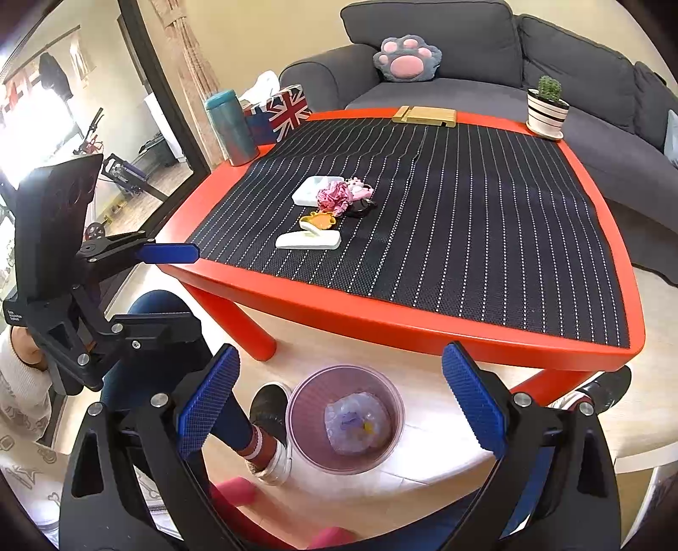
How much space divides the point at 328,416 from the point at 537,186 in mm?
620

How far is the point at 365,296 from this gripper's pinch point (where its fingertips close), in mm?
103

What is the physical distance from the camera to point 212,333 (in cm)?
84.0

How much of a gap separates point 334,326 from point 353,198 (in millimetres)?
153

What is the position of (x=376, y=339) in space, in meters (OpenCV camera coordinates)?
(0.035, 0.059, 0.233)

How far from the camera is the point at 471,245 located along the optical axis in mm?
239

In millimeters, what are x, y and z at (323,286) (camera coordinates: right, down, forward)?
(-14, 11, 246)

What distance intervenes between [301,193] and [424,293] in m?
0.209

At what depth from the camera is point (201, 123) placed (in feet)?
3.971

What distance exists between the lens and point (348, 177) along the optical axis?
35.4cm

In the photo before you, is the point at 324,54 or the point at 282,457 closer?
the point at 282,457

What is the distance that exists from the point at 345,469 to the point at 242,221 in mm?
428

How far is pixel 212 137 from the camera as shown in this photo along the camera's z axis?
129.8 cm

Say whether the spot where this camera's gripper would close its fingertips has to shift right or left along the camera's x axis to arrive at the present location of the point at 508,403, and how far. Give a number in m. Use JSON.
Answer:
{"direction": "right", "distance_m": 0.055}

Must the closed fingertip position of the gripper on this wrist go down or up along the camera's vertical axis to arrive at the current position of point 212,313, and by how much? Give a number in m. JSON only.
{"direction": "down", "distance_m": 0.051}

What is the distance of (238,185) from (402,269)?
0.336 meters

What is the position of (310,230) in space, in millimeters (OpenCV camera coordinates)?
(-31, -48, 280)

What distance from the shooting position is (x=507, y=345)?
17.4 centimetres

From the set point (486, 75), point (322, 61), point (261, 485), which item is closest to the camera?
point (261, 485)

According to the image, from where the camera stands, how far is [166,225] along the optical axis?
414mm

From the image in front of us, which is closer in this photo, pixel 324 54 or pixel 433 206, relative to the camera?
pixel 433 206

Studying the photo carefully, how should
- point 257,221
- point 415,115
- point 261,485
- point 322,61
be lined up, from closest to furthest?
1. point 257,221
2. point 415,115
3. point 261,485
4. point 322,61

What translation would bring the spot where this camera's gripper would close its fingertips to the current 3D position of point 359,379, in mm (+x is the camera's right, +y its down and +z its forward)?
(41, 180, 382)

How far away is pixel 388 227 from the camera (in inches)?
10.89

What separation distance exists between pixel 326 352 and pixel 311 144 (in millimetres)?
529

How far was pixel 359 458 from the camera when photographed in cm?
45.9

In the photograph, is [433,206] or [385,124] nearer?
[433,206]
